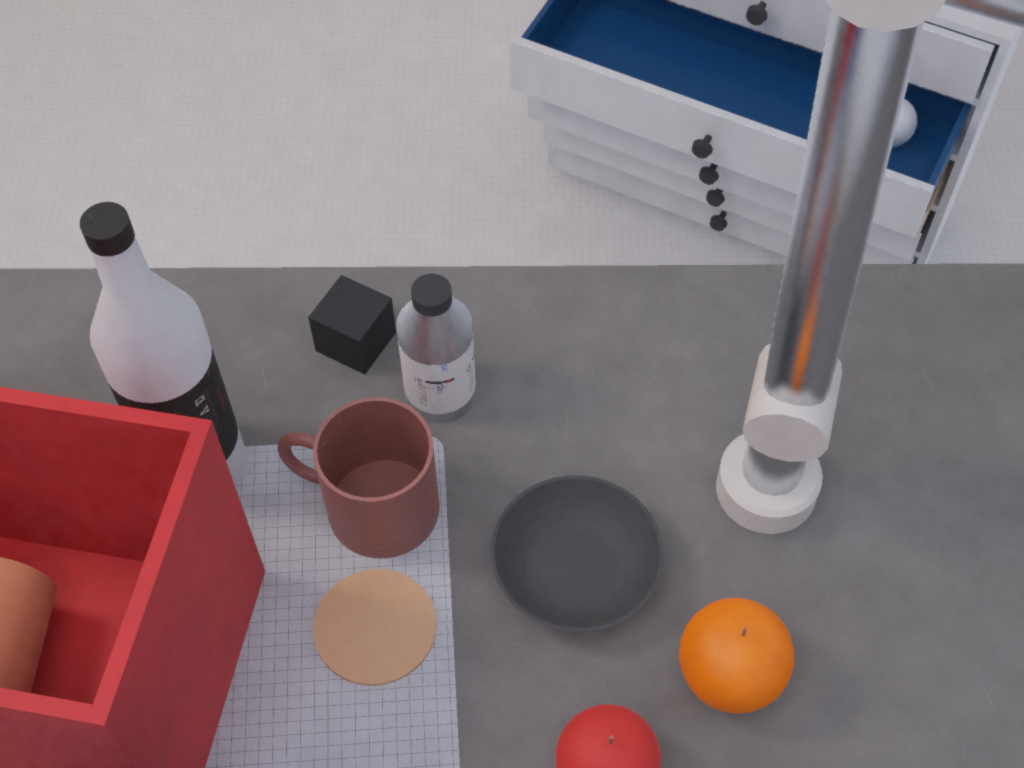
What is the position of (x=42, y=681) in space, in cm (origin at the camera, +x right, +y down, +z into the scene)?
(-33.9, 21.5, 101.9)

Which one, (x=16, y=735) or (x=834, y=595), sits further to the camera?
(x=834, y=595)

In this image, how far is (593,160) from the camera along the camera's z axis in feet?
7.216

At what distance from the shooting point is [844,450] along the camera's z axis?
3.686 ft

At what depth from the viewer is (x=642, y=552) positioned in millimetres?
1060

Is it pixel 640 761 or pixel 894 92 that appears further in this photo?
pixel 640 761

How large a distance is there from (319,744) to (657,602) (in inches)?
10.54

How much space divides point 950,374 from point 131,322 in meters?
0.657

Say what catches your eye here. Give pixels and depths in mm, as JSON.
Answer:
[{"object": "bottle", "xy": [153, 335], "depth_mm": 930}, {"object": "cube", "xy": [352, 324], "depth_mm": 1133}]

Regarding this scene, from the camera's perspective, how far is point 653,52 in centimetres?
196.1

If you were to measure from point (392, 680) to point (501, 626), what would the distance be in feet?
0.295

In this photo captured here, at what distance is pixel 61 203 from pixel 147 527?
53.79 inches

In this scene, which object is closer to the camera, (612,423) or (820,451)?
(820,451)

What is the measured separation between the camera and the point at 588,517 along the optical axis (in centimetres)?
108.4

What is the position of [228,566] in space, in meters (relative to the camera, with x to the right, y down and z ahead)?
(-0.195, 0.125, 0.969)

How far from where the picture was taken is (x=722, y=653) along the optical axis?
957 millimetres

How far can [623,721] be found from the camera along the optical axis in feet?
3.084

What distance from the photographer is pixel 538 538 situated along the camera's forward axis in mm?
1077
